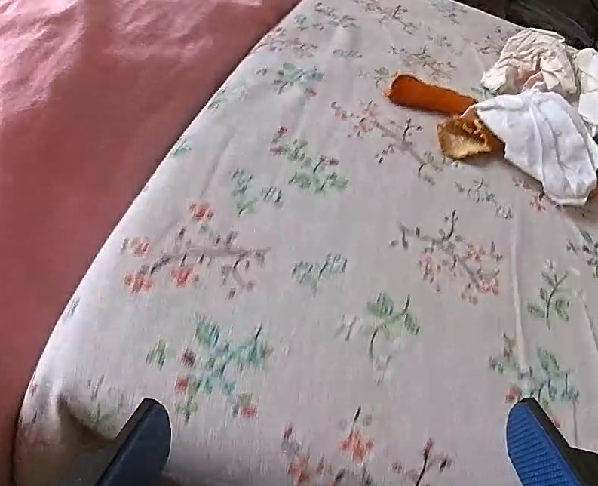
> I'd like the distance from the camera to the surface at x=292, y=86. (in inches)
11.0 in
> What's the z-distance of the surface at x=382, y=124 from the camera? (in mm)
268 mm
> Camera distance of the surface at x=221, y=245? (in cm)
19.1 cm
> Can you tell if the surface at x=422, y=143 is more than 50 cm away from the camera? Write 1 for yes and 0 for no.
0
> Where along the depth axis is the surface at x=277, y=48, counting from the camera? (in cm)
30.9 cm
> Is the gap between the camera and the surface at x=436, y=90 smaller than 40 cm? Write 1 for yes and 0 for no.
1
